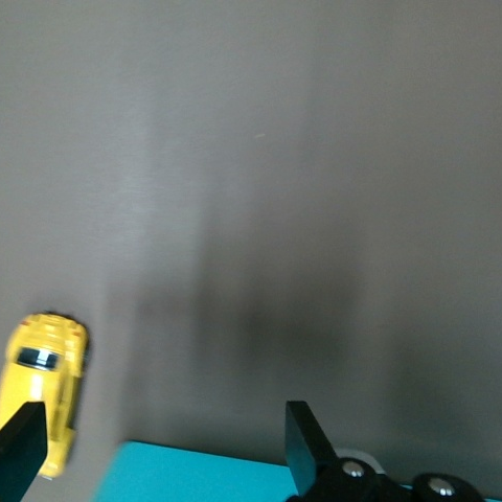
What distance is the car at pixel column 44, row 386 from the camera at, in metres? Tell me briefly.
=> Roughly 0.247 meters from the viewpoint.
Right or left: which way to slide the gripper toward the car at pixel column 44, row 386? Answer in a sentence.
=> For the car at pixel column 44, row 386, it's left.
